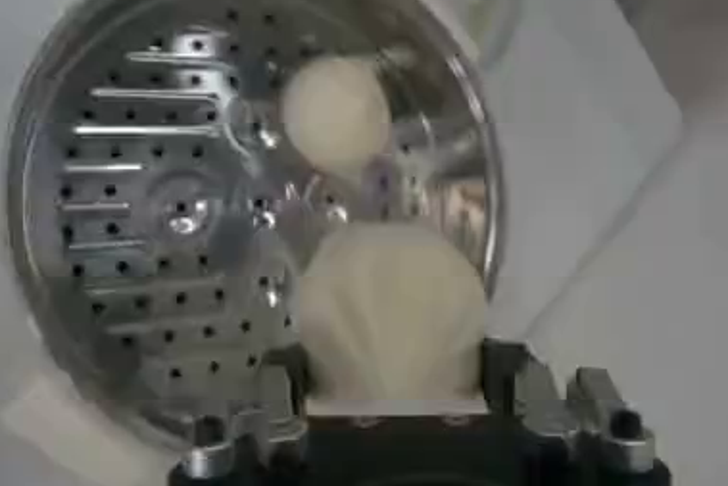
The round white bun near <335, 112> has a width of 7 centimetres.
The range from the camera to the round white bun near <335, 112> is 36 centimetres.
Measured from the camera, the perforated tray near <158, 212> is 39 centimetres away.
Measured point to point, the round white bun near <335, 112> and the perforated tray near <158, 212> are 13 centimetres apart.
